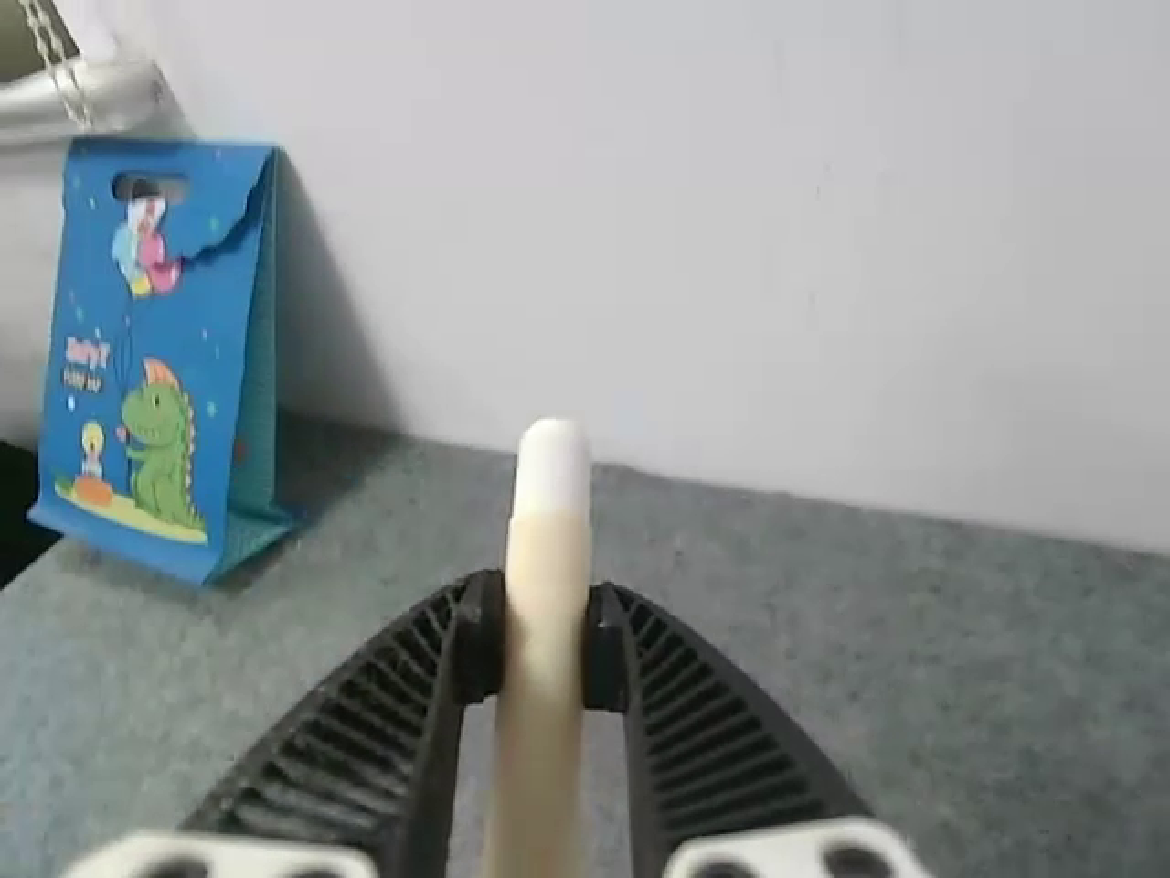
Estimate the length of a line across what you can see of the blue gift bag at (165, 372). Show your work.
Actual size ≈ 26.3 cm
Opposite edges: (158, 568), (175, 144)
Size in pixels = √((175 - 158)² + (568 - 144)²) = 424 px
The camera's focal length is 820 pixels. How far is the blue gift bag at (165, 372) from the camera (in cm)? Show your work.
Distance from the camera = focal length × actual size / size in pixels = 820 × 26.3 / 424 = 50.9 cm
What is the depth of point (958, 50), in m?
0.309
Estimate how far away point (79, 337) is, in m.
0.559
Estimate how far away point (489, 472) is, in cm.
54.2
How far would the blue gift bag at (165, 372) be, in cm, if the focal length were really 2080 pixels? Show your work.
Distance from the camera = focal length × actual size / size in pixels = 2080 × 26.3 / 424 = 129.0 cm
